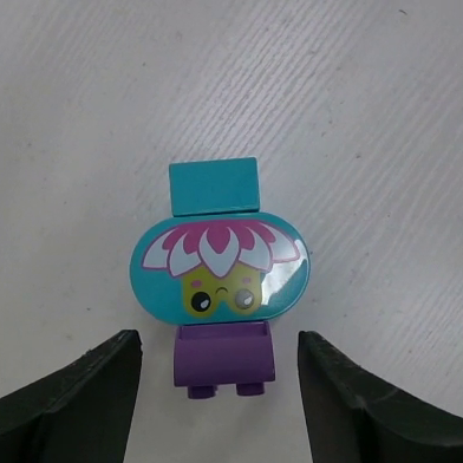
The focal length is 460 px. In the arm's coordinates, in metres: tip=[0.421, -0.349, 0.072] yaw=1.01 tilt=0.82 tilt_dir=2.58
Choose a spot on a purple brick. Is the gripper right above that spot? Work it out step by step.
Purple brick: pixel (223, 360)
Spot straight below the gripper: (215, 340)
Error right in the picture: about 0.002 m
Error up in the picture: about -0.006 m
Picture right, in the arm's axes = (cos(yaw), sin(yaw)) = (cos(1.01), sin(1.01)) = (0.532, 0.847)
Picture up, in the arm's axes = (-sin(yaw), cos(yaw)) = (-0.847, 0.532)
Move = error right * picture right + error up * picture up = 0.002 * (0.532, 0.847) + (-0.006) * (-0.847, 0.532) = (0.006, -0.001) m
New position = tip + move = (0.421, -0.349) + (0.006, -0.001) = (0.427, -0.350) m
Length of the move = sqrt(0.006^2 + (-0.001)^2) = 0.006 m
Lined up (within 0.02 m)? 0.006 < 0.02, so yes
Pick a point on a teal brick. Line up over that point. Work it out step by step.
Teal brick: pixel (214, 187)
Spot straight below the gripper: (215, 340)
Error right in the picture: about -0.001 m
Error up in the picture: about 0.052 m
Picture right, in the arm's axes = (cos(yaw), sin(yaw)) = (cos(1.01), sin(1.01)) = (0.532, 0.847)
Picture up, in the arm's axes = (-sin(yaw), cos(yaw)) = (-0.847, 0.532)
Move = error right * picture right + error up * picture up = -0.001 * (0.532, 0.847) + 0.052 * (-0.847, 0.532) = (-0.045, 0.027) m
New position = tip + move = (0.421, -0.349) + (-0.045, 0.027) = (0.376, -0.322) m
Length of the move = sqrt((-0.045)^2 + 0.027^2) = 0.052 m
Lined up before the move (within 0.02 m)? 0.052 >= 0.02, so no
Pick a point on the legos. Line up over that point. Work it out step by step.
Legos: pixel (221, 269)
Spot straight below the gripper: (215, 340)
Error right in the picture: about 0.001 m
Error up in the picture: about 0.022 m
Picture right, in the arm's axes = (cos(yaw), sin(yaw)) = (cos(1.01), sin(1.01)) = (0.532, 0.847)
Picture up, in the arm's axes = (-sin(yaw), cos(yaw)) = (-0.847, 0.532)
Move = error right * picture right + error up * picture up = 0.001 * (0.532, 0.847) + 0.022 * (-0.847, 0.532) = (-0.018, 0.013) m
New position = tip + move = (0.421, -0.349) + (-0.018, 0.013) = (0.403, -0.336) m
Length of the move = sqrt((-0.018)^2 + 0.013^2) = 0.022 m
Lined up before the move (within 0.02 m)? 0.022 >= 0.02, so no
